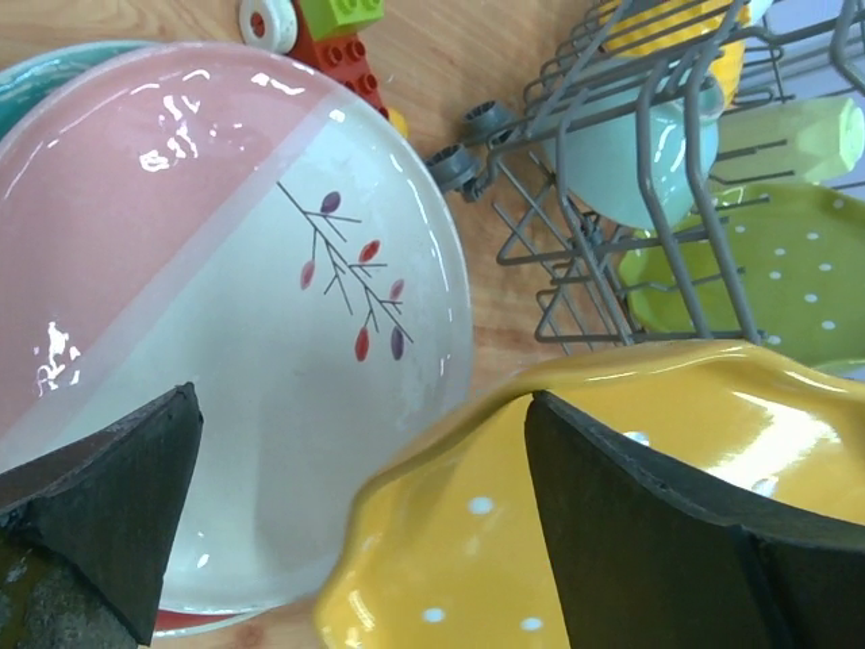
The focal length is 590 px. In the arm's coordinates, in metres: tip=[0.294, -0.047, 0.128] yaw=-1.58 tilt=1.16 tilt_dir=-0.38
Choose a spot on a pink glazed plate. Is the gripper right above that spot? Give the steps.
Pink glazed plate: at (203, 237)
Going straight down, the gripper lands at: (215, 398)
Error right in the image ≈ -0.009 m
Error up in the image ≈ 0.058 m
Image right, in the arm's axes = (cos(yaw), sin(yaw)) = (cos(-1.58), sin(-1.58)) = (-0.009, -1.000)
Image up, in the arm's axes = (-sin(yaw), cos(yaw)) = (1.000, -0.009)
Move = error right * image right + error up * image up = -0.009 * (-0.009, -1.000) + 0.058 * (1.000, -0.009) = (0.058, 0.008) m
New position = tip + move = (0.294, -0.047) + (0.058, 0.008) = (0.352, -0.039) m
Length of the move = sqrt(0.058^2 + 0.008^2) = 0.059 m
Lined up (within 0.02 m)? 0.059 >= 0.02, so no
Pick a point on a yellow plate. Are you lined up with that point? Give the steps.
Yellow plate: at (442, 582)
Going straight down, the gripper lands at: (215, 398)
Error right in the image ≈ 0.044 m
Error up in the image ≈ -0.056 m
Image right, in the arm's axes = (cos(yaw), sin(yaw)) = (cos(-1.58), sin(-1.58)) = (-0.009, -1.000)
Image up, in the arm's axes = (-sin(yaw), cos(yaw)) = (1.000, -0.009)
Move = error right * image right + error up * image up = 0.044 * (-0.009, -1.000) + (-0.056) * (1.000, -0.009) = (-0.056, -0.043) m
New position = tip + move = (0.294, -0.047) + (-0.056, -0.043) = (0.238, -0.090) m
Length of the move = sqrt((-0.056)^2 + (-0.043)^2) = 0.071 m
Lined up (within 0.02 m)? 0.071 >= 0.02, so no
